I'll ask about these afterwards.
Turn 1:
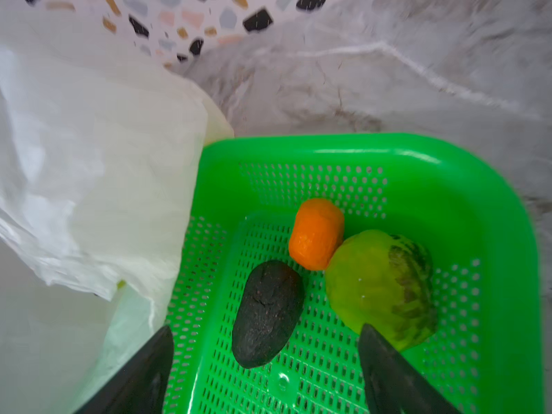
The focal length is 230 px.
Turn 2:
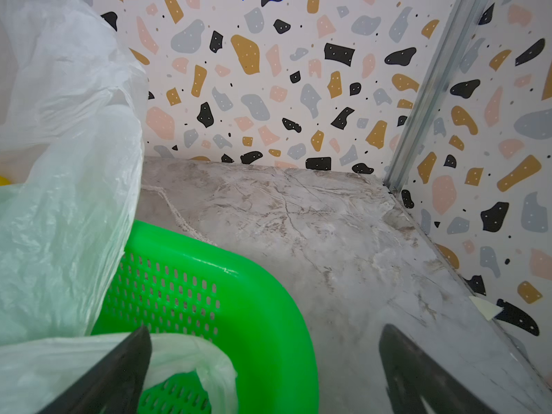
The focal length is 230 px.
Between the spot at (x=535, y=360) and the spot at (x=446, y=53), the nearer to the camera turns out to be the spot at (x=535, y=360).
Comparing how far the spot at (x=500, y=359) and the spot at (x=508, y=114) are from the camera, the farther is the spot at (x=508, y=114).
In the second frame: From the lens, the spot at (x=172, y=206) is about three hundred thirty-eight millimetres away.
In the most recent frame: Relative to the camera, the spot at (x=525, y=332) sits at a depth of two hundred eighty-one millimetres.
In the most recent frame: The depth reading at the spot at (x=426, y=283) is two hundred eighty-four millimetres.
